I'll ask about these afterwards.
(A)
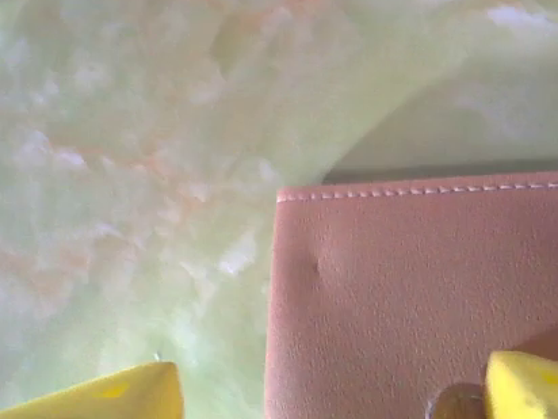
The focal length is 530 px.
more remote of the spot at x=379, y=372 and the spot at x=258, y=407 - The spot at x=258, y=407.
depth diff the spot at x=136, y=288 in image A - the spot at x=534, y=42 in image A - 54 mm.
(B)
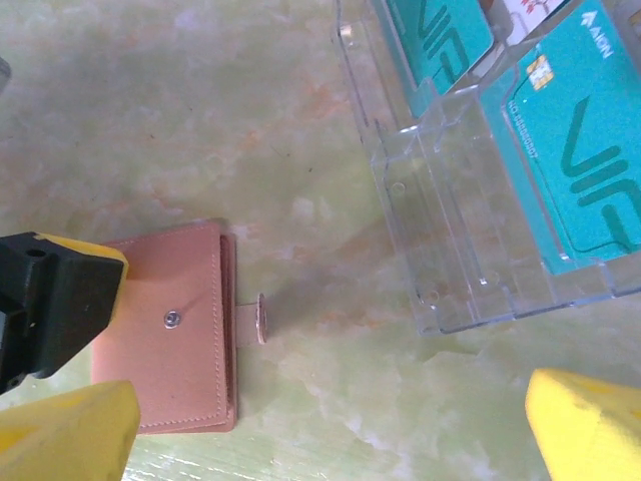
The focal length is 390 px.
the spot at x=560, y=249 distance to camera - 150 mm.
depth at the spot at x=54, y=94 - 267 mm.
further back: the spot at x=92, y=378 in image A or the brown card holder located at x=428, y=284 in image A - The spot at x=92, y=378 in image A.
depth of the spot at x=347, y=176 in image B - 225 mm.
